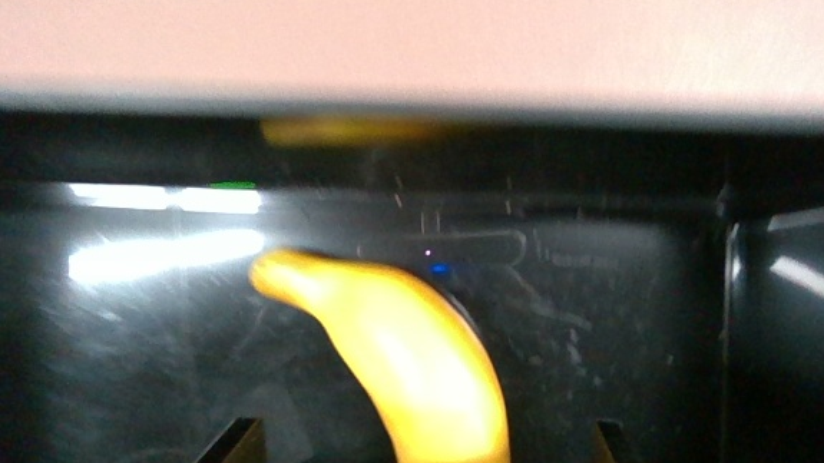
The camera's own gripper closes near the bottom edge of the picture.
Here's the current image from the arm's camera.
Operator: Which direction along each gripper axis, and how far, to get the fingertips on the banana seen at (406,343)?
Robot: Left: 0.7 cm, then up: 3.1 cm, then forward: 0.5 cm.
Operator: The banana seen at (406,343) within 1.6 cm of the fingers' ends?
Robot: Nope.
